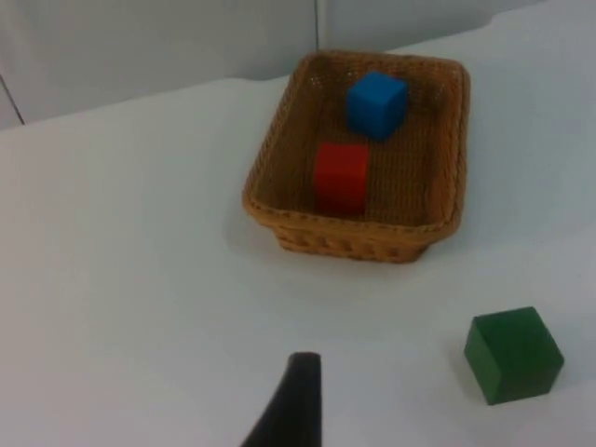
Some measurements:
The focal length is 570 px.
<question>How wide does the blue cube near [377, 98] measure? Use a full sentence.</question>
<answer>A grasp on the blue cube near [377, 98] requires a jaw opening of about 7.0 cm.</answer>
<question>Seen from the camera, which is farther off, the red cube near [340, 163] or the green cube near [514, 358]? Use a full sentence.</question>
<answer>Of the red cube near [340, 163] and the green cube near [514, 358], the camera is farther from the red cube.</answer>
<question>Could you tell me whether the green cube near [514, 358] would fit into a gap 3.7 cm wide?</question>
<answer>No.</answer>
